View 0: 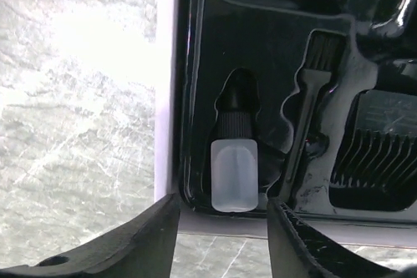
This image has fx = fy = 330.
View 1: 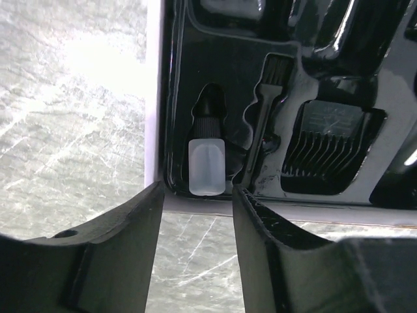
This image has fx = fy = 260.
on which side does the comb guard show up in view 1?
right
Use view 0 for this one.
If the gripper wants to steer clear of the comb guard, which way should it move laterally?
left
